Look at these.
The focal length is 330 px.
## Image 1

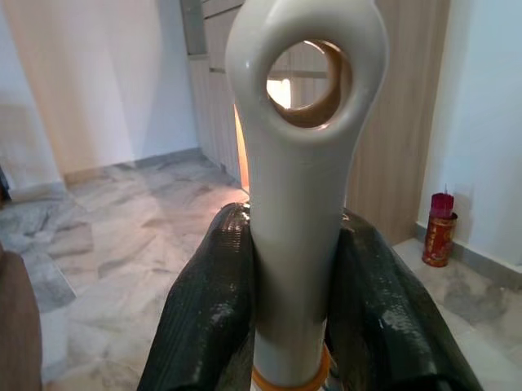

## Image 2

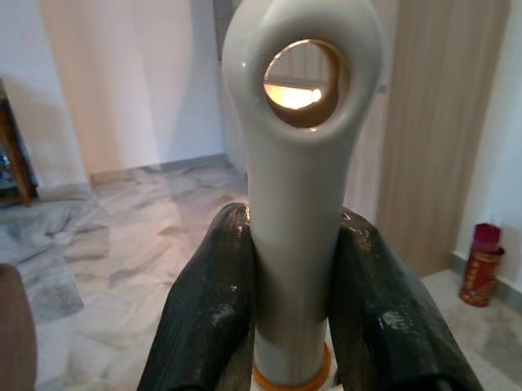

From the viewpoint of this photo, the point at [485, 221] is 120 cm away.
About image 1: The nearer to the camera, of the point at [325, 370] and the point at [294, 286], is the point at [294, 286].
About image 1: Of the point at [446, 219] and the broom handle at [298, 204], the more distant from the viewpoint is the point at [446, 219].
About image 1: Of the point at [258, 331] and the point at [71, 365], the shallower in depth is the point at [258, 331].
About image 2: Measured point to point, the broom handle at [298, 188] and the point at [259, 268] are 2 cm apart.
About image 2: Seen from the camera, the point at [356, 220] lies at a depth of 8 cm.
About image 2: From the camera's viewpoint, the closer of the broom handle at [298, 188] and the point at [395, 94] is the broom handle at [298, 188].
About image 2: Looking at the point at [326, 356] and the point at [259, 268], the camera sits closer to the point at [259, 268].
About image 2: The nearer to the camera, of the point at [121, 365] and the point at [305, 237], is the point at [305, 237].
